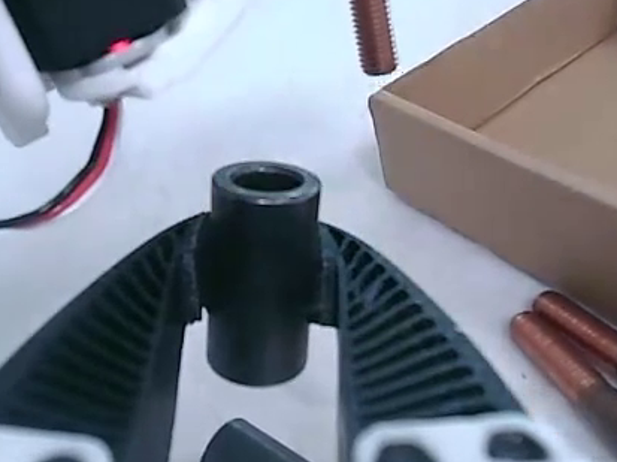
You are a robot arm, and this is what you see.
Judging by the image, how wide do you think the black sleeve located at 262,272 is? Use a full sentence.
In reality, the black sleeve located at 262,272 is 22 millimeters wide.
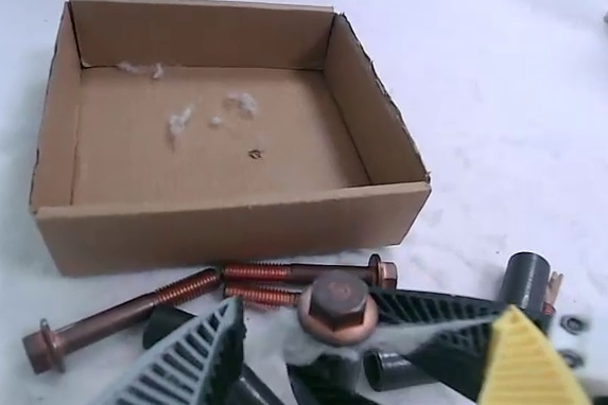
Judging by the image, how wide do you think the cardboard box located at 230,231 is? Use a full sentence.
In reality, the cardboard box located at 230,231 is 158 millimeters wide.
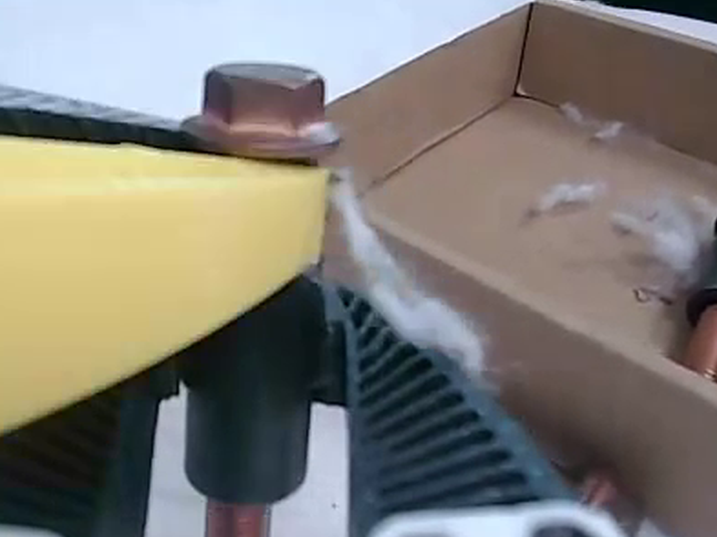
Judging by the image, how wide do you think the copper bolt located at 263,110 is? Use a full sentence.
In reality, the copper bolt located at 263,110 is 18 millimeters wide.
